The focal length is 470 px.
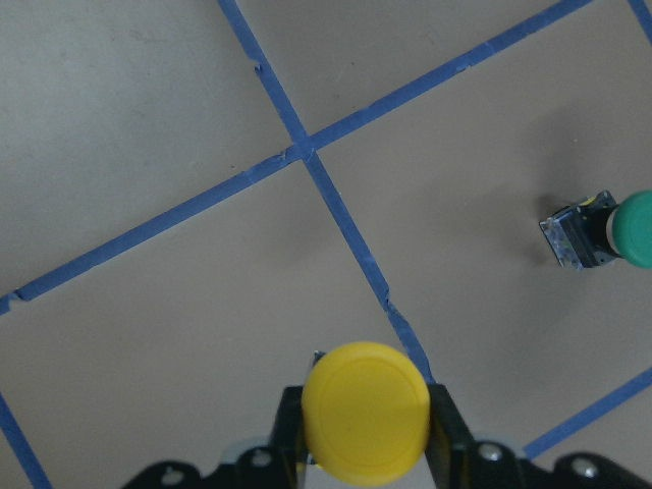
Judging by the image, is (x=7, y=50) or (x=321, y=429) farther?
(x=7, y=50)

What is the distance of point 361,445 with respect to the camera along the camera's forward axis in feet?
0.447

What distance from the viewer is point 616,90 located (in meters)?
0.307

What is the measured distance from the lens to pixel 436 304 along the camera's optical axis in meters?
0.300

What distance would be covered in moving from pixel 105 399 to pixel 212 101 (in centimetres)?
19.7

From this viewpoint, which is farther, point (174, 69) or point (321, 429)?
point (174, 69)

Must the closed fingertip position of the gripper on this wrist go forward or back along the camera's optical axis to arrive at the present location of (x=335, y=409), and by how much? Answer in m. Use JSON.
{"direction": "back", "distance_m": 0.020}

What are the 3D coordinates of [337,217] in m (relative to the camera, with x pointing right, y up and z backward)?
(0.004, 0.015, -0.299)

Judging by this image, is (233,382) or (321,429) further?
(233,382)

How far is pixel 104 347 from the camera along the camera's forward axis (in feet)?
0.954

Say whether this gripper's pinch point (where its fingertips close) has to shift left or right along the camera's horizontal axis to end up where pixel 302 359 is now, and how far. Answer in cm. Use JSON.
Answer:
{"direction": "left", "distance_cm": 3.0}

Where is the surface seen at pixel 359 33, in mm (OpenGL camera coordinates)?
(17, 133, -301)

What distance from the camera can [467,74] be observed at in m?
0.304

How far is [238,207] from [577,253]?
207 millimetres

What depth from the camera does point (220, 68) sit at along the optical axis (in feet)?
0.974

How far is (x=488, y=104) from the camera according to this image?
0.997ft

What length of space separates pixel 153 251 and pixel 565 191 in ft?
0.873

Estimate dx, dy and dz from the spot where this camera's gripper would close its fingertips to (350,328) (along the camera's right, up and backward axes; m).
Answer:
(0.001, 0.005, -0.138)

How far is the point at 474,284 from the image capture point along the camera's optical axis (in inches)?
11.88

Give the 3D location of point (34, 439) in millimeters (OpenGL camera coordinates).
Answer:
(-183, -122, -288)

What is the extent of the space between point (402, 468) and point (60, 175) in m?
0.267

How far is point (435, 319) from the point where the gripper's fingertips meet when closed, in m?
0.151

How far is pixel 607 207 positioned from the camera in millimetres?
258

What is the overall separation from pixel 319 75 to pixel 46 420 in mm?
273

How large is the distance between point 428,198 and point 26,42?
0.887ft
